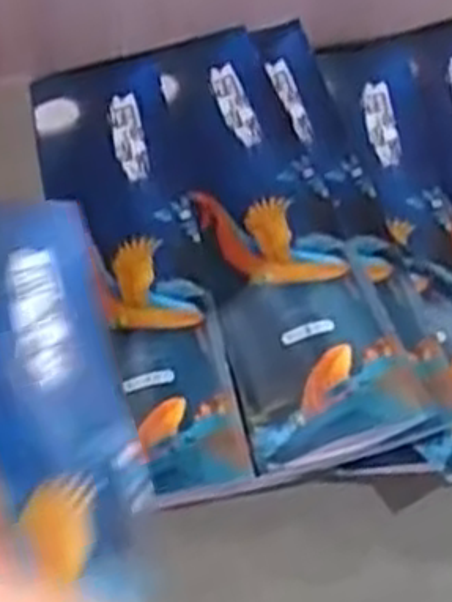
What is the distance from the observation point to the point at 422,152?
0.571 meters

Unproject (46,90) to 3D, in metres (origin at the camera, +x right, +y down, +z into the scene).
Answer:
(-0.103, -0.120, 0.601)

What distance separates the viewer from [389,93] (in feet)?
1.977

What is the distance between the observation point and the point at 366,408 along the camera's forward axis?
0.446 meters

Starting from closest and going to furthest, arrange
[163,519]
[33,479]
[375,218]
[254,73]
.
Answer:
[33,479] < [163,519] < [375,218] < [254,73]

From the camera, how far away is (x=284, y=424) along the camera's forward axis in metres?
0.449

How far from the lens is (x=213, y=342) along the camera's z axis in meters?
0.484

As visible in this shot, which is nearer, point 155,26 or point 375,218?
point 375,218

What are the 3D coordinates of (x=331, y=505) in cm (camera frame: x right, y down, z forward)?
(4.5, 8.7, 45.6)

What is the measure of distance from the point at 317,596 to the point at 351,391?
8.5 centimetres

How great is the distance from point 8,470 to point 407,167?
1.004ft

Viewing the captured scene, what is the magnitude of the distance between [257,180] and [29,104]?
0.151 meters

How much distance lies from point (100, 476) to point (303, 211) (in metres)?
0.216

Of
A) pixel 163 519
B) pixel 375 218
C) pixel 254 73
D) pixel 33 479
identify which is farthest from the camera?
pixel 254 73

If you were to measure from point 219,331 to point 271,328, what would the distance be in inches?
0.98

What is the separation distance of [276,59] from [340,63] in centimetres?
5.1

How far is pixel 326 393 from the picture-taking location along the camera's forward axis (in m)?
0.452

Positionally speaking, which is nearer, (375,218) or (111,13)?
(375,218)

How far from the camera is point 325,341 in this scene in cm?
46.9

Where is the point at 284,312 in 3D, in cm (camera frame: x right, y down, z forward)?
(2.6, 0.5, 48.2)

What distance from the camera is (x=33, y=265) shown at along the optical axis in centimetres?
40.7

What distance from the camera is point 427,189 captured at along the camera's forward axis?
0.555 meters

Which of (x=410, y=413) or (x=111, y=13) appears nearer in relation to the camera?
(x=410, y=413)
